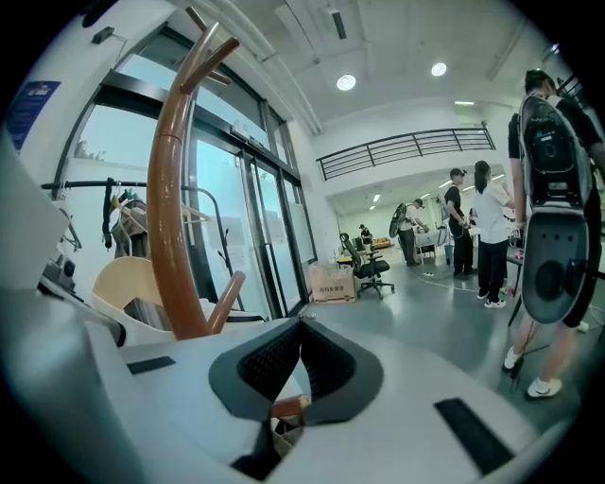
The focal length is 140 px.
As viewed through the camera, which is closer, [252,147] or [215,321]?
[215,321]

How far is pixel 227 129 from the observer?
4.199ft

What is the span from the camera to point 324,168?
4128mm

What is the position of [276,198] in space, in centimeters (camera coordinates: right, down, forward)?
(-42.8, -74.6, 221.5)

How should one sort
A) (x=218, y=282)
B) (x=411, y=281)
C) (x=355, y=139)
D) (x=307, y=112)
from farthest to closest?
(x=355, y=139) → (x=307, y=112) → (x=411, y=281) → (x=218, y=282)

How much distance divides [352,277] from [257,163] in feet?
7.305

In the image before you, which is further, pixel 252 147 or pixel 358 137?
pixel 358 137

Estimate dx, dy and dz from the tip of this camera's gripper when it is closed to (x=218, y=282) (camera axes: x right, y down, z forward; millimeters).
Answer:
(-723, 266, 1008)

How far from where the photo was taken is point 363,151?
3.599 m

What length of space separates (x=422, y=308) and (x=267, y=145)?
359.0cm

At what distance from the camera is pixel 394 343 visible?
1072 mm

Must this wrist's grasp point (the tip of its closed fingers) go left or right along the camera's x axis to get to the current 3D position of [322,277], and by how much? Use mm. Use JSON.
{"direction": "right", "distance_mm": 330}

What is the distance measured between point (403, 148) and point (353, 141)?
1.520 meters

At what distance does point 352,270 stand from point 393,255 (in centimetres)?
325.4

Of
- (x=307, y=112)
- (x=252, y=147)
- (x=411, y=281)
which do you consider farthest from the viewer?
(x=307, y=112)

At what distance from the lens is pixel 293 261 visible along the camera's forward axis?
2375 millimetres

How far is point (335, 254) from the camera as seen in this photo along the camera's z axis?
355.5 cm

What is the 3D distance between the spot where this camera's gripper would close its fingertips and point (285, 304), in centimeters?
187.4

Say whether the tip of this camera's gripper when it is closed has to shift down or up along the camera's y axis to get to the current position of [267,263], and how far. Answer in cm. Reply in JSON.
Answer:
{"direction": "down", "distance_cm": 16.6}

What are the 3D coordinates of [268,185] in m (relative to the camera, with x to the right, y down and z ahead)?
(-0.521, -0.911, 2.057)

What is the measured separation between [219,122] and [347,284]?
277.6 centimetres

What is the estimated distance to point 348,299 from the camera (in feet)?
7.182

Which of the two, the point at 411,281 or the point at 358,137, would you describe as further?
the point at 358,137

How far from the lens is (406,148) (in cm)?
317.7

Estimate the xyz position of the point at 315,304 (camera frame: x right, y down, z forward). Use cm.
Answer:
(21.1, 103.8, 237.8)

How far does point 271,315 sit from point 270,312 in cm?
4.0

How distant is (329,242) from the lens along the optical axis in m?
3.470
